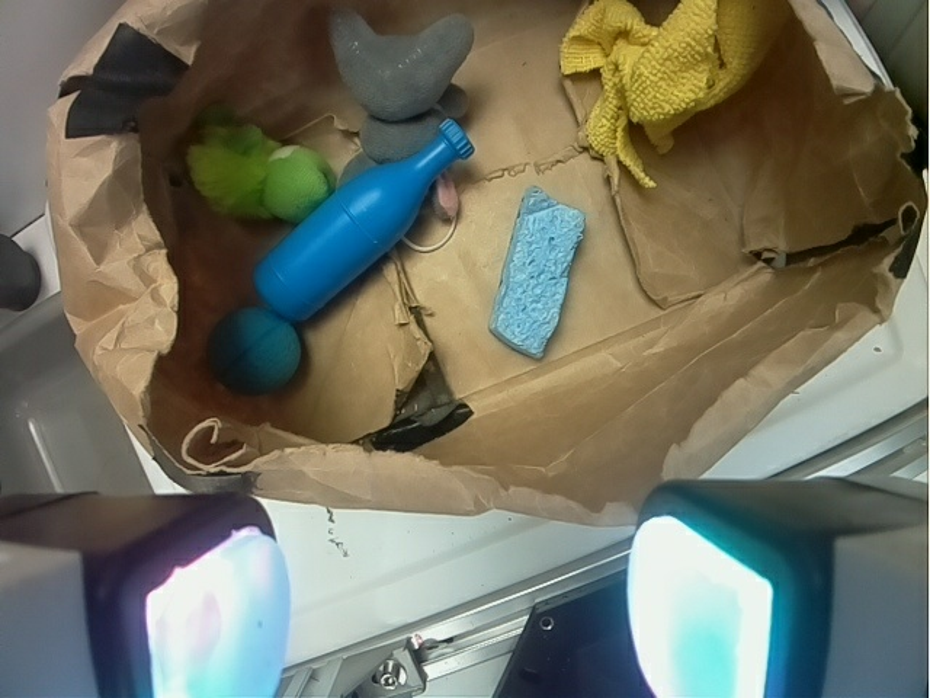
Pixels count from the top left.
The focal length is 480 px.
Input: Compute the depth of the small teal ball in camera coordinates. Answer in inches. No need to be exact.
Output: Approx. 8 inches
Input: Measured side to side, is the small teal ball larger than 4 inches? (Y/N)
Output: N
